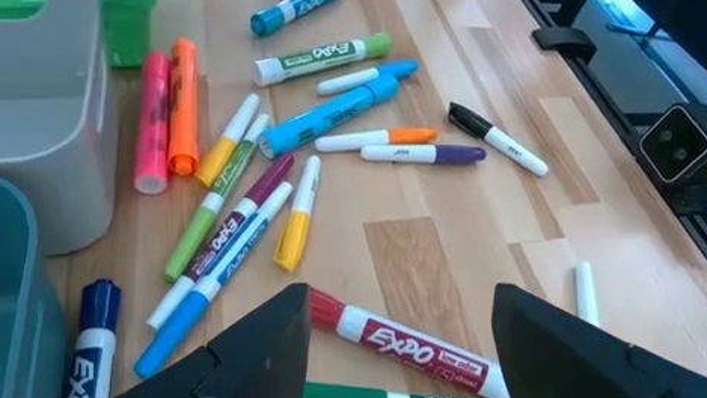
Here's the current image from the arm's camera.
1. Which sits in front relative to the camera, the green-capped marker at x=324, y=58 or the pink marker at x=153, y=119? Tell me briefly.
The pink marker, it seems.
2. Tell me the distance from the camera to the orange marker at x=183, y=106. Use cm. Tell me briefly.
Approximately 32.4cm.
3. depth from camera for the point at x=124, y=356
Use cm. Tell me briefly.
The depth is 23.1cm.
